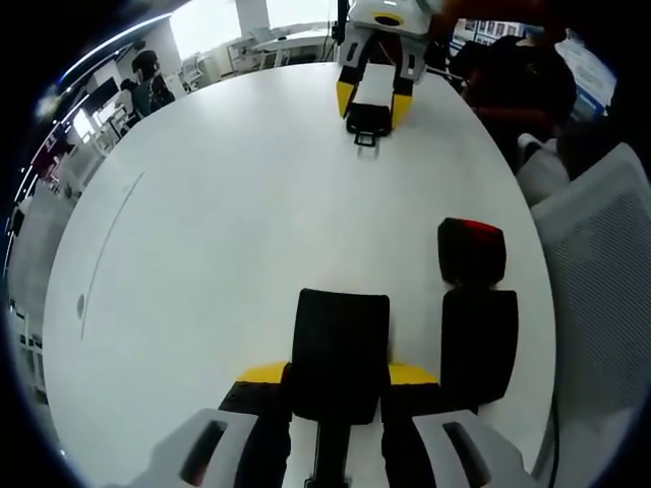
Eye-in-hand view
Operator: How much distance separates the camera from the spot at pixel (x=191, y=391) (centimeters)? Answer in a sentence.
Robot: The depth of the spot at pixel (x=191, y=391) is 11.6cm.
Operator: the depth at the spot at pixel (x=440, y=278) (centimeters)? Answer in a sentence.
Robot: In this image, the depth of the spot at pixel (x=440, y=278) is roughly 14.4cm.
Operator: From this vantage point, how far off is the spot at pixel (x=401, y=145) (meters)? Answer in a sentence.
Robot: From the viewpoint of this photo, the spot at pixel (x=401, y=145) is 0.209m away.
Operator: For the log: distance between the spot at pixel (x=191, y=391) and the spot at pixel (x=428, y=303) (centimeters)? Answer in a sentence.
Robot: Measured in 3D, the distance from the spot at pixel (x=191, y=391) to the spot at pixel (x=428, y=303) is 19.1cm.
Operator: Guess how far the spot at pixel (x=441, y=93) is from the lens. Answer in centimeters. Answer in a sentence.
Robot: In camera coordinates, the spot at pixel (x=441, y=93) has a depth of 29.3cm.
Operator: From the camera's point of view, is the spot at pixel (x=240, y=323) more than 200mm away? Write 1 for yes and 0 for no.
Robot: 0
